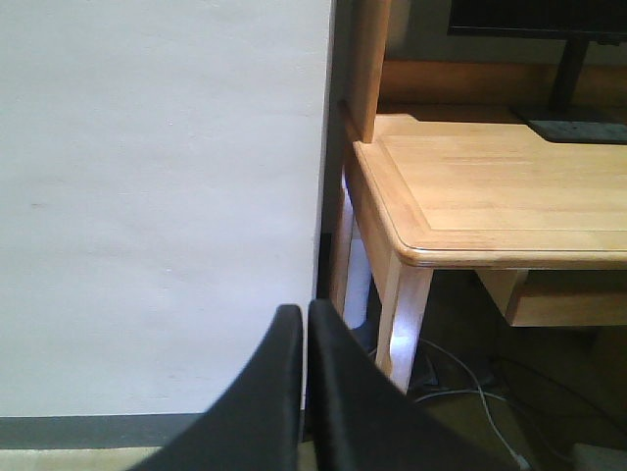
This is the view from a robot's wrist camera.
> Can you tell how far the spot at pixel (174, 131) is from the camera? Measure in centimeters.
~72.2 cm.
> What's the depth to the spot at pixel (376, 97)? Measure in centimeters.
~72.3 cm.
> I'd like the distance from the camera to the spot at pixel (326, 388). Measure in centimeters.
~8.3 cm.
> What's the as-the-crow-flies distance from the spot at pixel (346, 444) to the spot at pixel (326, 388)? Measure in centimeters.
~1.9 cm.
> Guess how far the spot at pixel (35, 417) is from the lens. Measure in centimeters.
~98.7 cm.
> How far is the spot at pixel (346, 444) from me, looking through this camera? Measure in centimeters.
~6.4 cm.
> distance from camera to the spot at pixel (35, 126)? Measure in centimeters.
~70.2 cm.
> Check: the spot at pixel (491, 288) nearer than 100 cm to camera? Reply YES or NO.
YES.
